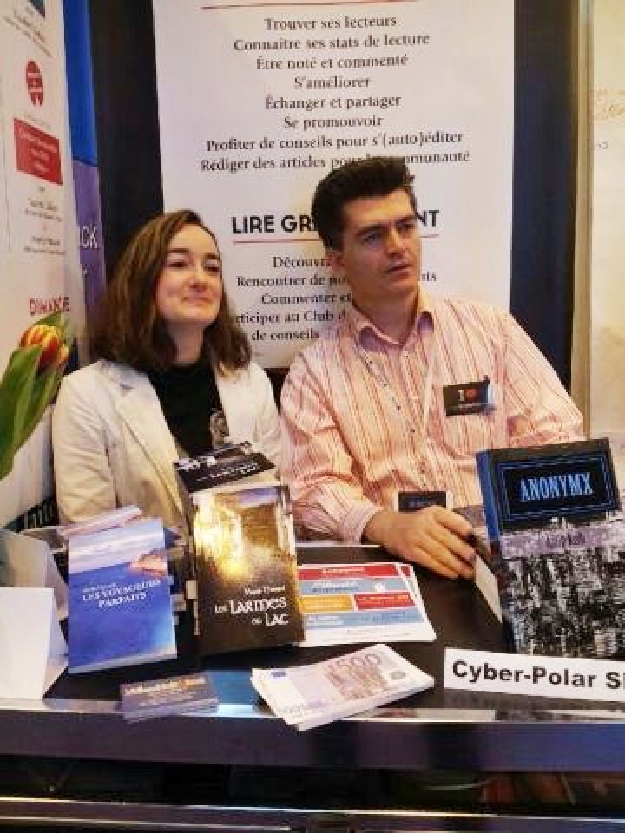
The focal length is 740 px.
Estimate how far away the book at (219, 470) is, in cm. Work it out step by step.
Opposite edges: (179, 488), (272, 461)
Actual size ≈ 14.6 cm
Size in the image = √((272 - 179)² + (488 - 461)²) = 97 px
Depth = focal length × actual size / size in the image = 740 × 14.6 / 97 = 111.4 cm
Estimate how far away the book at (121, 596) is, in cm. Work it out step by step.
Opposite edges: (124, 524), (124, 667)
Actual size ≈ 18.5 cm
Size in the image = 667 - 524 = 143 px
Depth = focal length × actual size / size in the image = 740 × 18.5 / 143 = 95.7 cm
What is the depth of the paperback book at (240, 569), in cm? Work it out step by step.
Opposite edges: (236, 487), (252, 650)
Actual size ≈ 21.5 cm
Size in the image = √((252 - 236)² + (650 - 487)²) = 164 px
Depth = focal length × actual size / size in the image = 740 × 21.5 / 164 = 97.0 cm
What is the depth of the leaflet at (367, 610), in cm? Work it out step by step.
Opposite edges: (301, 606), (423, 603)
Actual size ≈ 17.6 cm
Size in the image = √((423 - 301)² + (606 - 603)²) = 122 px
Depth = focal length × actual size / size in the image = 740 × 17.6 / 122 = 106.8 cm
